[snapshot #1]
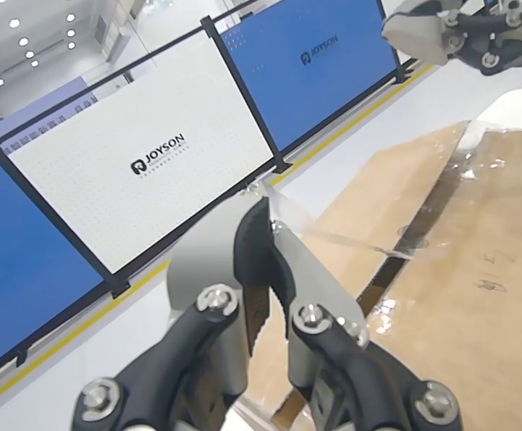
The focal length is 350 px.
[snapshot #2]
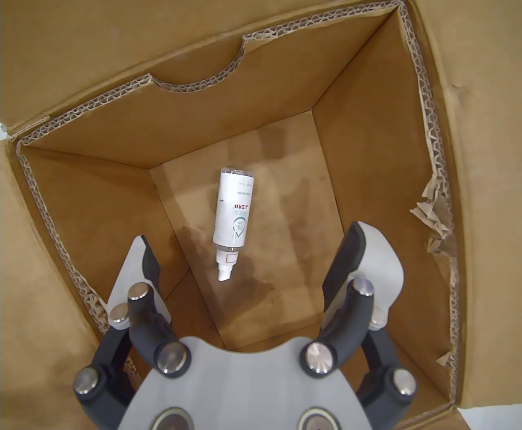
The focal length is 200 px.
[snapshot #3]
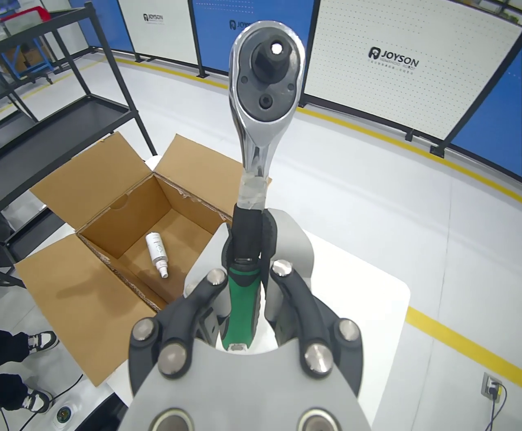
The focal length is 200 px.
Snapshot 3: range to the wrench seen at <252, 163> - 0.09 m.
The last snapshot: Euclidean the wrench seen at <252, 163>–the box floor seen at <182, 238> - 0.53 m.
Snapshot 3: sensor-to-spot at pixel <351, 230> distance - 1.31 m.
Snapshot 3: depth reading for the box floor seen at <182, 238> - 0.58 m.
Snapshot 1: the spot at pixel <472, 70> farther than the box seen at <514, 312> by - 2.39 m.
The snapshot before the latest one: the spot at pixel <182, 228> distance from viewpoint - 0.26 m.
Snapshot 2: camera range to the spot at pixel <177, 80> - 0.10 m.
